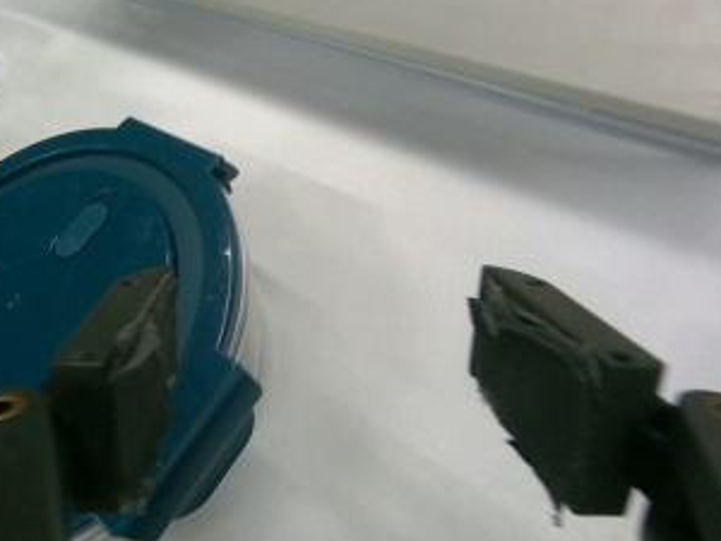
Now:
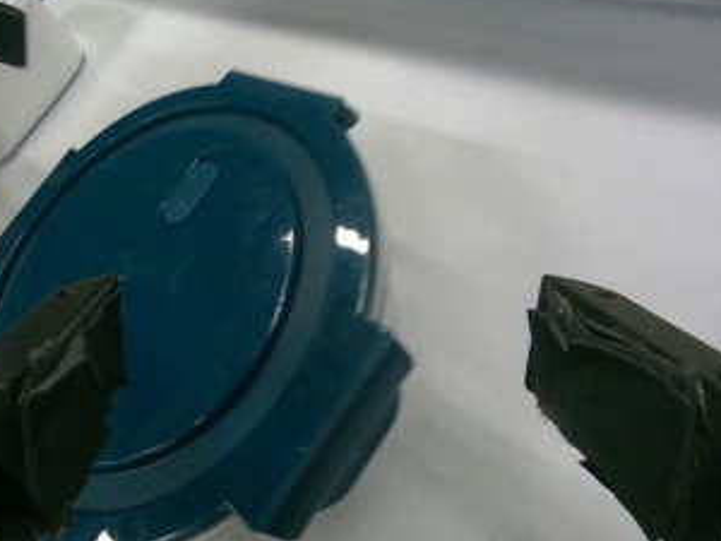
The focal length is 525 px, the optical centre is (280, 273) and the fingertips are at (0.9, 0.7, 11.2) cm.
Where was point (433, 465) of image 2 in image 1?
[290, 476]
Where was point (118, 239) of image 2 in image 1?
[9, 268]
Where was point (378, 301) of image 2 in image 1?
[234, 340]
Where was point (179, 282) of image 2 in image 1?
[64, 313]
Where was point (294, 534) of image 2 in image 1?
[153, 538]
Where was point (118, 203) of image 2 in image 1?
[12, 233]
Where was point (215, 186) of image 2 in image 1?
[104, 226]
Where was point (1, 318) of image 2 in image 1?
out of view
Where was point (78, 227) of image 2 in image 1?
out of view
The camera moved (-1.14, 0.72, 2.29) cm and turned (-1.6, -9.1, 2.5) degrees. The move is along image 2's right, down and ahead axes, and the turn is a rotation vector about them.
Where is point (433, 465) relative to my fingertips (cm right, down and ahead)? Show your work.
Match in image 1: (290, 476)
Lens distortion: small
With the camera's turn undone = (290, 476) rotated by (1.6, 9.1, -2.5) degrees = (382, 460)
Shift in x = 382 - 433 = -51 px
Pixels from centre = 382 - 280 = 102 px
Depth = (focal length * move right - pixels from centre * move ahead) / shift = (525 * (-1.14) - 102 * 2.29) / (-51) = (-598.5 - 233.58) / (-51) = -832.08 / (-51) = 16.3 cm
Right of the camera = (x - centre x) * depth / focal length = (433 - 280) * 16.3 / 525 = 4.8 cm
Down from the camera = (y - centre y) * depth / focal length = (465 - 273) * 16.3 / 525 = 6.0 cm
Offset = (right, down, depth) - fingertips = (4.8, 6.0, 16.3) - (0.9, 0.7, 11.2) = (3.9, 5.3, 5.1) cm
Is that point where the fingertips would close? no
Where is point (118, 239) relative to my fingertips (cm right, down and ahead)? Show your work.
Match in image 1: (9, 268)
Lens distortion: small
With the camera's turn undone = (9, 268) rotated by (1.6, 9.1, -2.5) degrees = (107, 263)
Shift in y = 263 - 239 = 24 px
Pixels from centre = 263 - 273 = -10 px
Depth = (focal length * move down - pixels from centre * move ahead) / shift = (525 * 0.72 - (-10) * 2.29) / 24 = (378 - (-22.9)) / 24 = 400.9 / 24 = 16.7 cm
Right of the camera = (x - centre x) * depth / focal length = (118 - 280) * 16.7 / 525 = -5.2 cm
Down from the camera = (y - centre y) * depth / focal length = (239 - 273) * 16.7 / 525 = -1.1 cm
Offset = (right, down, depth) - fingertips = (-5.2, -1.1, 16.7) - (0.9, 0.7, 11.2) = (-6.1, -1.8, 5.5) cm
Is that point where the fingertips would close? no
